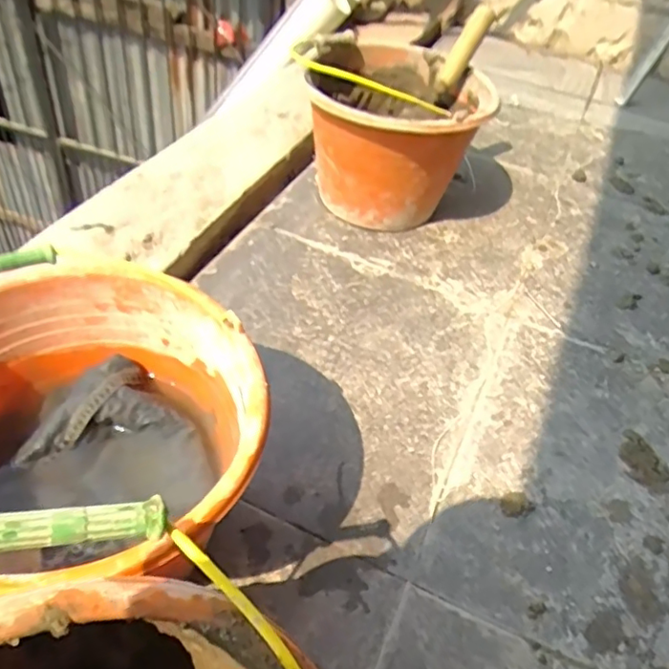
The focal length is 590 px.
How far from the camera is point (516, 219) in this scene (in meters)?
0.94

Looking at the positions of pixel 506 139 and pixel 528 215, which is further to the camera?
pixel 506 139

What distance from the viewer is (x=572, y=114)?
1210 millimetres

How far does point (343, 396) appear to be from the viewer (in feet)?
2.25

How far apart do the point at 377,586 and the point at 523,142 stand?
2.876ft

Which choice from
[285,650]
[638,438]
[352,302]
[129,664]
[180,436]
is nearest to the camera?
[285,650]

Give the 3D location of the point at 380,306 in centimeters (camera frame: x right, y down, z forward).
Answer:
(6.2, -3.8, 78.7)

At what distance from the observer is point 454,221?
0.92 metres

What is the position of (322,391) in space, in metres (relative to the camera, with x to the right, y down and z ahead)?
(-0.014, 0.067, 0.689)

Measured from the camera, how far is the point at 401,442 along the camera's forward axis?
648 mm

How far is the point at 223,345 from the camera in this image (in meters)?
0.49

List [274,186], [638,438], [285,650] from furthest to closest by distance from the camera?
[274,186]
[638,438]
[285,650]

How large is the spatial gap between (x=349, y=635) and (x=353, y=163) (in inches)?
22.36

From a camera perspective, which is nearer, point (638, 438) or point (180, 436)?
point (180, 436)

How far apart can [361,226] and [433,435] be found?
1.199ft

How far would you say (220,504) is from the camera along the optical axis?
1.231 feet

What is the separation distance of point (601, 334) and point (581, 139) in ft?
1.75

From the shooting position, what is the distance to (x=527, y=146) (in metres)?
1.10

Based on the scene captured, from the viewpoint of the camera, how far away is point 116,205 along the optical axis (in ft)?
2.69

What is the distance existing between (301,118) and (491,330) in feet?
1.70

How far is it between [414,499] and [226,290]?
35.9 cm

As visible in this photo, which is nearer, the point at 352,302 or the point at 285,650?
the point at 285,650

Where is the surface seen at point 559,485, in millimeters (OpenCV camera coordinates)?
(239, 161, 624)
